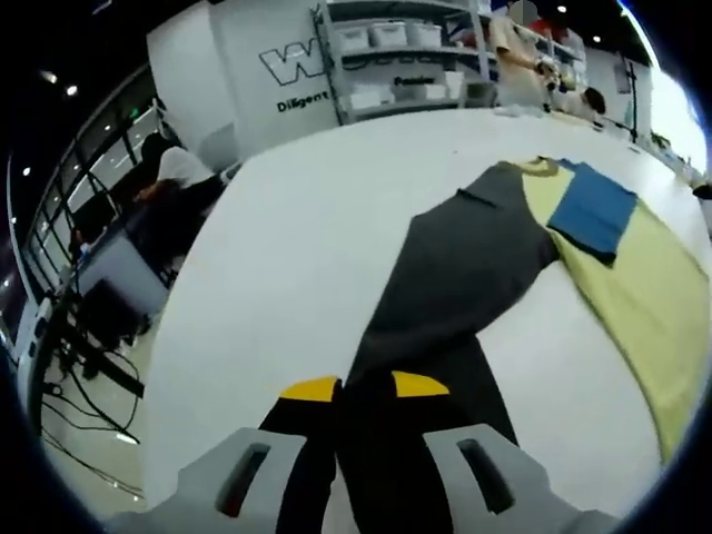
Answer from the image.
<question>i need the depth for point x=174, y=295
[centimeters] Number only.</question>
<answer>23.3</answer>
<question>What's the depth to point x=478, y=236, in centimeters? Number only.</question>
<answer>18.7</answer>
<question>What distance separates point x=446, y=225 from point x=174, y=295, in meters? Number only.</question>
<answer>0.332</answer>
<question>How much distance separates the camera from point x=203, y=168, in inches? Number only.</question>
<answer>55.5</answer>
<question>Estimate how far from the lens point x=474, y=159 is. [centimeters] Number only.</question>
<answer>33.7</answer>
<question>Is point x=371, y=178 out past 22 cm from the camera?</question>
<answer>yes</answer>
